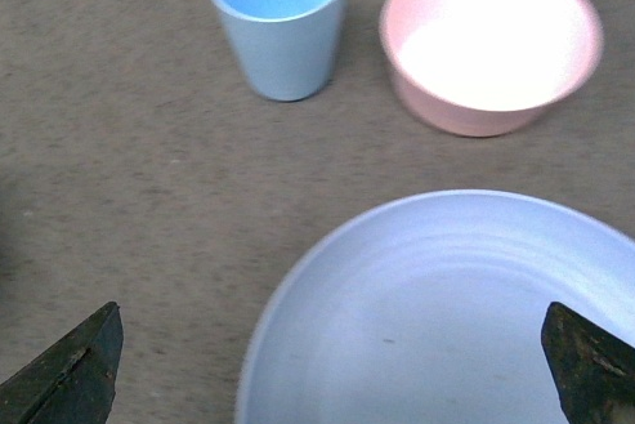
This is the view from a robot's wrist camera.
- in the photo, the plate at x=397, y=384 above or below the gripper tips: Below
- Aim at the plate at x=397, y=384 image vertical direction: Down
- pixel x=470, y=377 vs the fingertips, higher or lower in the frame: Lower
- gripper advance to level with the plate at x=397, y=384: 3.7 in
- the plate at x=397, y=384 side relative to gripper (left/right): Right
